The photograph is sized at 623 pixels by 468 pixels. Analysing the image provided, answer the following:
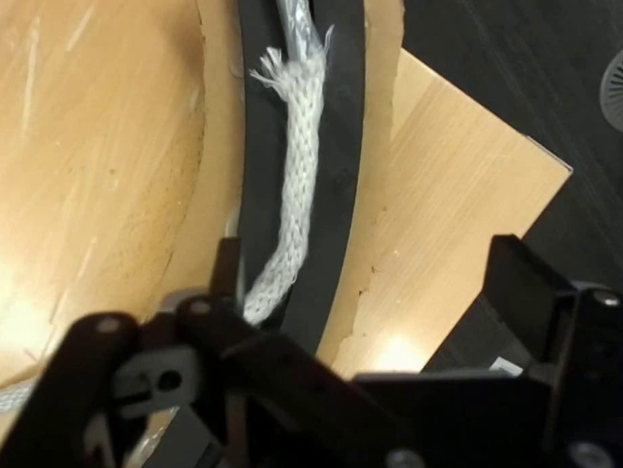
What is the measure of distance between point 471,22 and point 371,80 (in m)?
1.063

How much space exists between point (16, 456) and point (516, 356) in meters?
1.463

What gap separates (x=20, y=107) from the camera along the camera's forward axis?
323mm

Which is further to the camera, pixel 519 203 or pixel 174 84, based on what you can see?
pixel 519 203

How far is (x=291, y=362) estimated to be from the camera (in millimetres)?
89

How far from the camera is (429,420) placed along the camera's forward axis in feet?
0.277

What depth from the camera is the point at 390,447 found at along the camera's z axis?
0.069 metres

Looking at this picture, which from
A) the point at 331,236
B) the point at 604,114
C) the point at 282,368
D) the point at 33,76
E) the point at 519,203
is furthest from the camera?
the point at 604,114

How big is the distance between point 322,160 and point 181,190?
123 mm

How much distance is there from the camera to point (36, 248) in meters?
0.346

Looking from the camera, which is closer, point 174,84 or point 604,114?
point 174,84

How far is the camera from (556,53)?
122.5cm

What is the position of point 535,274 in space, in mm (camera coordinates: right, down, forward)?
(62, 11, 141)

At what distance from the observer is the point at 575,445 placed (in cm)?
7.1

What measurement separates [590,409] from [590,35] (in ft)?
4.577

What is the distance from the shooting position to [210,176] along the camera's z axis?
11.43 inches

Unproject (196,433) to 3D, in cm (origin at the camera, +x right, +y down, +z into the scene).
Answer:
(-7.3, 12.6, 31.1)

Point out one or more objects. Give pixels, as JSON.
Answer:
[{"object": "rope", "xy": [299, 156]}]
